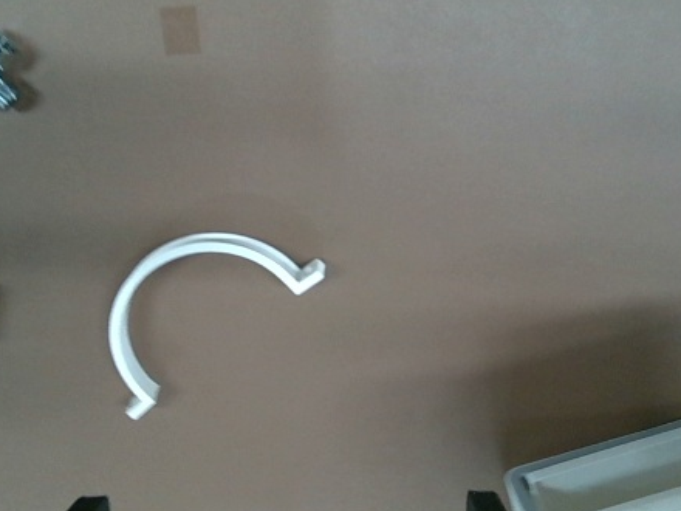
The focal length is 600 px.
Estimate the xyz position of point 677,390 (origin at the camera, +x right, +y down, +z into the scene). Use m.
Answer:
(0.306, 0.123, 0.542)

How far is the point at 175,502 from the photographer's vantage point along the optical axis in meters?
0.53

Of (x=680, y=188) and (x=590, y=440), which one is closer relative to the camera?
(x=680, y=188)

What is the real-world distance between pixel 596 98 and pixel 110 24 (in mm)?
342

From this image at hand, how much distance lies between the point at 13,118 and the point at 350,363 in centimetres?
30.9

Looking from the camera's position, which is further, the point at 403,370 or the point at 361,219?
the point at 403,370

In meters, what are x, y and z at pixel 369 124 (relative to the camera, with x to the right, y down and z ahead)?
(0.020, -0.093, 0.432)

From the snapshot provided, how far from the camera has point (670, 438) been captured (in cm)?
53.9

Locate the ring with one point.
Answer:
[119, 327]

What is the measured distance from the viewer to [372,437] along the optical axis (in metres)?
0.53

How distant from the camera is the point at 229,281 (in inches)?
18.21

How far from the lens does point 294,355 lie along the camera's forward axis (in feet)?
1.61

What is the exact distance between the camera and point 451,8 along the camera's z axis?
1.348 ft

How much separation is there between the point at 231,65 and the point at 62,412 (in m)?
0.31

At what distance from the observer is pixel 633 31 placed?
42.8 cm

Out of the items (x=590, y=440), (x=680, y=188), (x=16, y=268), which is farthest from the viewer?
(x=590, y=440)

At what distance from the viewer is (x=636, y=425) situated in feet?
1.81

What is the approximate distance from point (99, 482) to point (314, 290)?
26.1 cm
